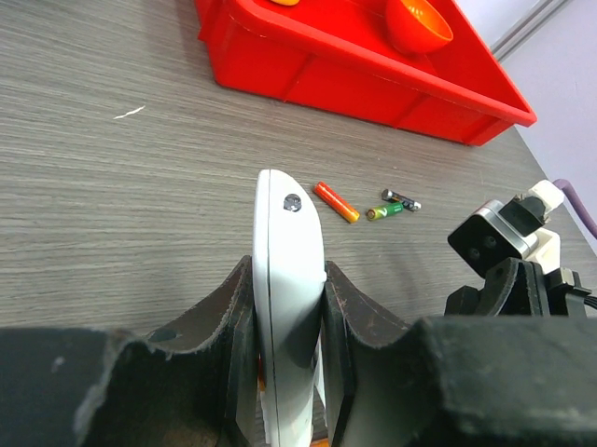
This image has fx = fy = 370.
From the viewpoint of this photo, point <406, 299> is 290 millimetres away.
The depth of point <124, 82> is 250 millimetres.
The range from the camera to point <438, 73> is 565 millimetres.
